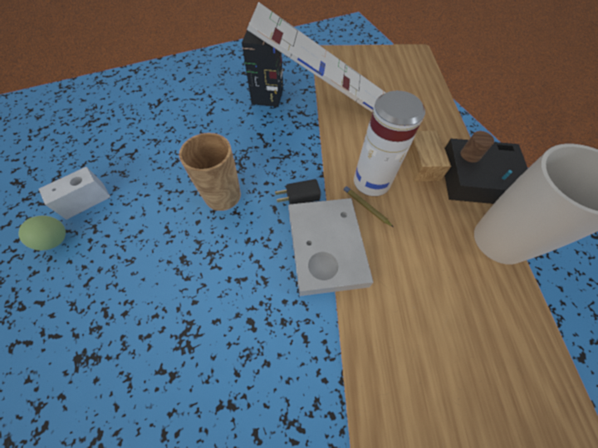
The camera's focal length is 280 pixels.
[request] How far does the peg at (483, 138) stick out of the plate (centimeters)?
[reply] 3.1 cm
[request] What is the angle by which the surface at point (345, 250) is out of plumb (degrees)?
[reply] 90 deg
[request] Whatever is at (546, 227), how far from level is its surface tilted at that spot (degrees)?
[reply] 88 deg
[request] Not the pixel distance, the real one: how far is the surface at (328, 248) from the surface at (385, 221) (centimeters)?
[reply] 9.3 cm
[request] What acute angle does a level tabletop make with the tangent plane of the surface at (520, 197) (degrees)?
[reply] 88 deg
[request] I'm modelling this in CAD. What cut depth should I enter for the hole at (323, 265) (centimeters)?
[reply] 1.1 cm
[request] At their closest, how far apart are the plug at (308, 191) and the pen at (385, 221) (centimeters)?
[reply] 3.6 cm
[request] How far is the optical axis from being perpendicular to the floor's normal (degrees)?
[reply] 61 deg
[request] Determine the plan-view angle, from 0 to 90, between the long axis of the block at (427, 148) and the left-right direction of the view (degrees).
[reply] 89 deg
